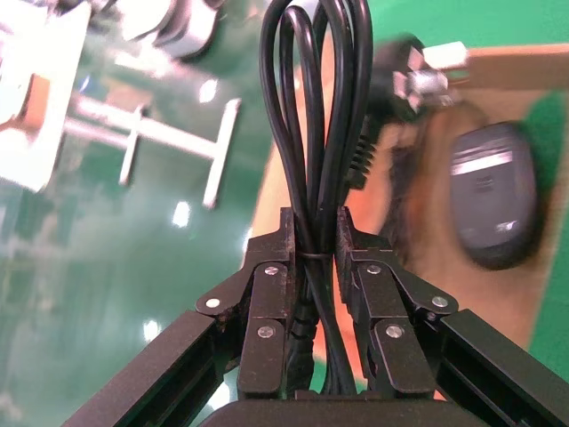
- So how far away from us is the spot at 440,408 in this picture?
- 0.071 metres
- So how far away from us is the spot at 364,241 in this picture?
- 0.138 metres
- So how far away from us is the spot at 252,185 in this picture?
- 0.416 metres
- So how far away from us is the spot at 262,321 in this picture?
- 0.100 metres
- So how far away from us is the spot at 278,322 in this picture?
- 0.099 metres
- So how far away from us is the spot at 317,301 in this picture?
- 0.150 metres
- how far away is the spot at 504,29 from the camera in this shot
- 0.282 metres
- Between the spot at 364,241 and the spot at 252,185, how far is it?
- 0.288 metres
